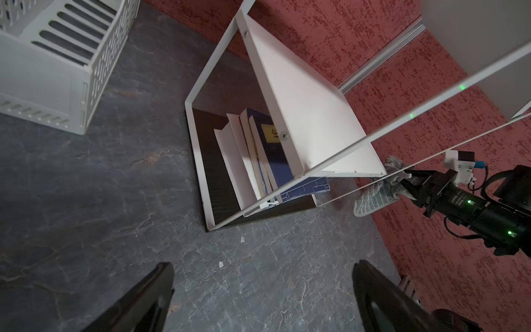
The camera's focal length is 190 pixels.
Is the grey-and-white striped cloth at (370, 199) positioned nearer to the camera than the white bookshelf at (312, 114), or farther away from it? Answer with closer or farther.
farther

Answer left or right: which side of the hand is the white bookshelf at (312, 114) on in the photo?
right

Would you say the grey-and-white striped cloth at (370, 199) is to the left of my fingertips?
nope

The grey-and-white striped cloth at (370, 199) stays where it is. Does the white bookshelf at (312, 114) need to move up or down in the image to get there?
down

